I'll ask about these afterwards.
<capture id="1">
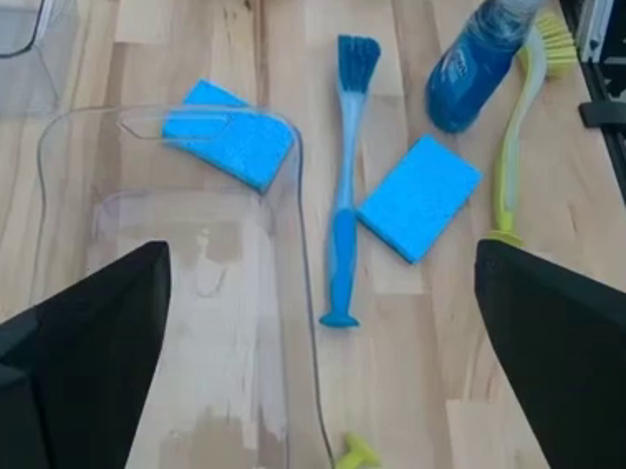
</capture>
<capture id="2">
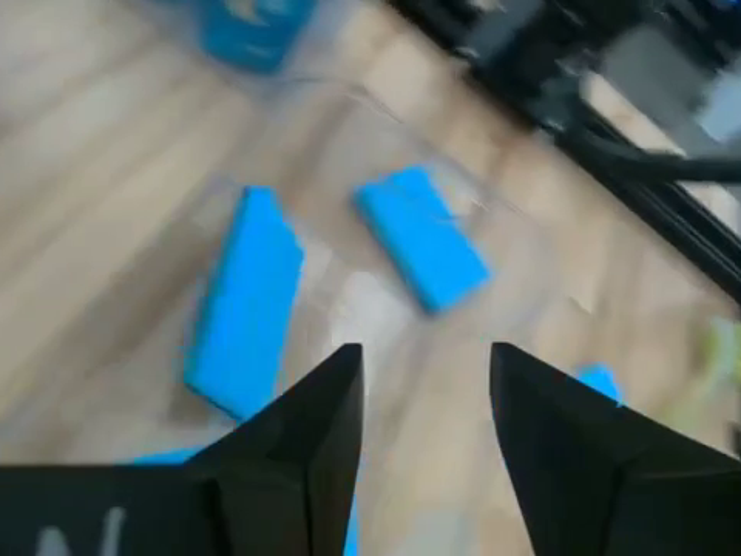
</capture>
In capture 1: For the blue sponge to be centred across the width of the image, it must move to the left.
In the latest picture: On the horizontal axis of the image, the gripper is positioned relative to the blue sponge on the right.
